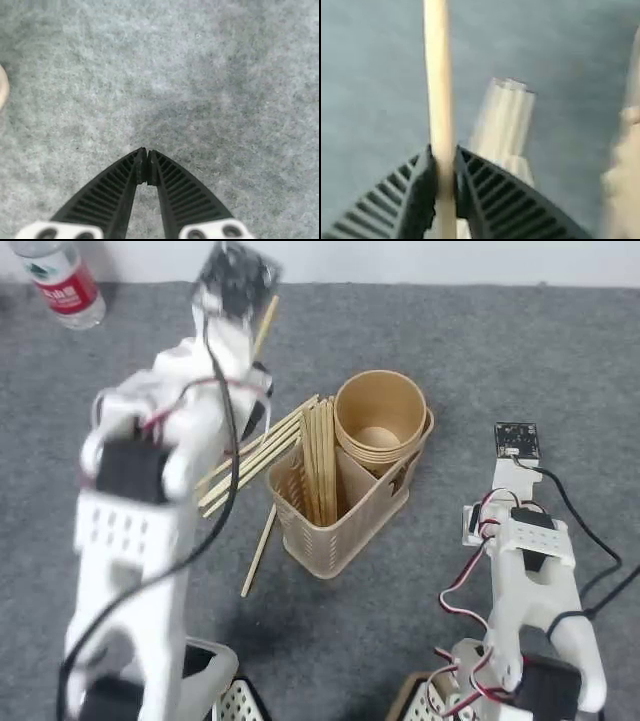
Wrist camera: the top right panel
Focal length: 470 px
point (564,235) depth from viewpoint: 9.5 cm.
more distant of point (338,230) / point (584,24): Point (584,24).
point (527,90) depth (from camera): 33.9 cm.
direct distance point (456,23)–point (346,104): 10.9 cm.
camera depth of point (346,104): 36.8 cm.
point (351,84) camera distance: 37.3 cm.
